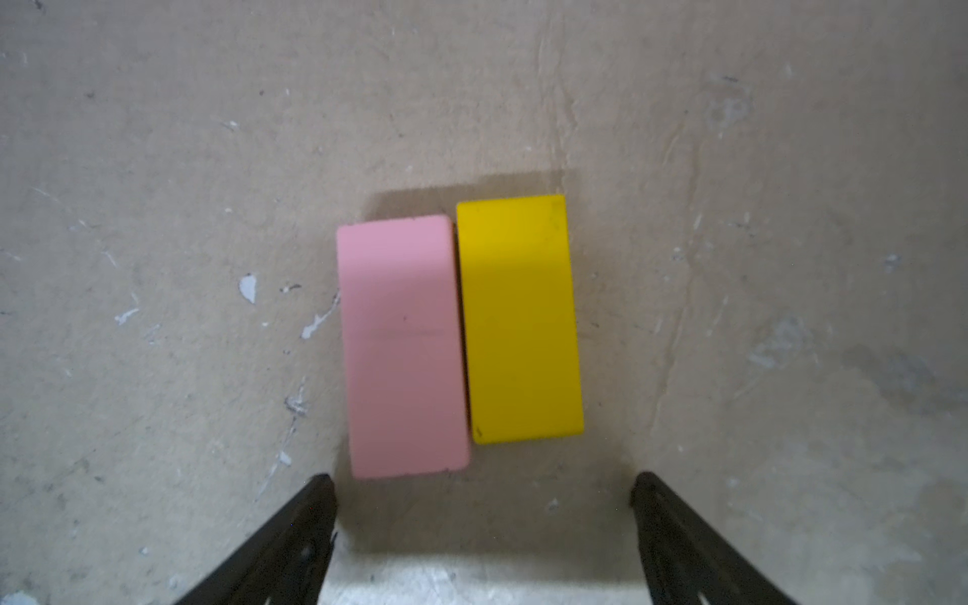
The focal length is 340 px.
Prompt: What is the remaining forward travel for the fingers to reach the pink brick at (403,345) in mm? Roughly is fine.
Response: 11 mm

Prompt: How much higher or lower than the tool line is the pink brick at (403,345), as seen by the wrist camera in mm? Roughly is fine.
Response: up 39 mm

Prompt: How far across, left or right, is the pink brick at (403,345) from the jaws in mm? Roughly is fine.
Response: left 19 mm

